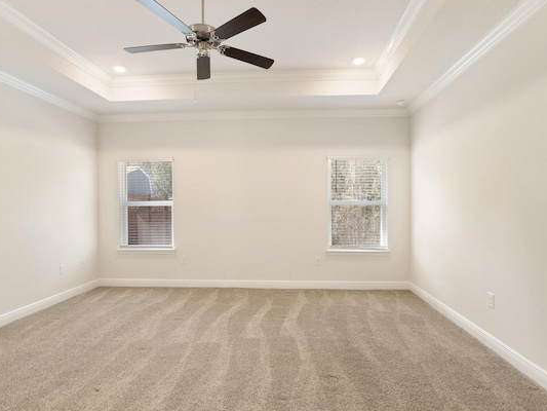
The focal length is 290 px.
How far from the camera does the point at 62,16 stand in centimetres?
258

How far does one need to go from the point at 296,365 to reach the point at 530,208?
6.73 feet

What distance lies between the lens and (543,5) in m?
1.88

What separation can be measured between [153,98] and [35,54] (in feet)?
4.01

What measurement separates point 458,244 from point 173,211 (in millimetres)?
3724

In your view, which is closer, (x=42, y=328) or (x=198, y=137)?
(x=42, y=328)

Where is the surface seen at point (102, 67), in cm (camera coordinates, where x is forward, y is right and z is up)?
(357, -205, 165)

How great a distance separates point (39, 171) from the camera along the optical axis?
11.6ft

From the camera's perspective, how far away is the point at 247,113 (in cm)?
430

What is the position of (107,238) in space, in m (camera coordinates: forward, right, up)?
(4.51, -2.54, -0.51)

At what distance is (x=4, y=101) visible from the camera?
3148mm

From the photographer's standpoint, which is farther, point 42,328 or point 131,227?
point 131,227

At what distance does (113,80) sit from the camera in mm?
3876

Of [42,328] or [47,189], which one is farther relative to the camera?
[47,189]

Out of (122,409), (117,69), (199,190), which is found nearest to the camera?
(122,409)

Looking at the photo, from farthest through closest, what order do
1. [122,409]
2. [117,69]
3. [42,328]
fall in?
[117,69] > [42,328] > [122,409]

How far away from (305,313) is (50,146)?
3.73 metres

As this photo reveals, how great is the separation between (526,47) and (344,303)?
296 cm

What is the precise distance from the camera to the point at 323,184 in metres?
4.23

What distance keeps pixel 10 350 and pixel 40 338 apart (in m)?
0.24

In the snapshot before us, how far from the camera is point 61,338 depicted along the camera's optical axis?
2719 millimetres

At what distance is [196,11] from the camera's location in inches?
99.0

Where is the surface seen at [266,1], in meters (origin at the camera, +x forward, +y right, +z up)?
(2.38, -0.05, 1.65)
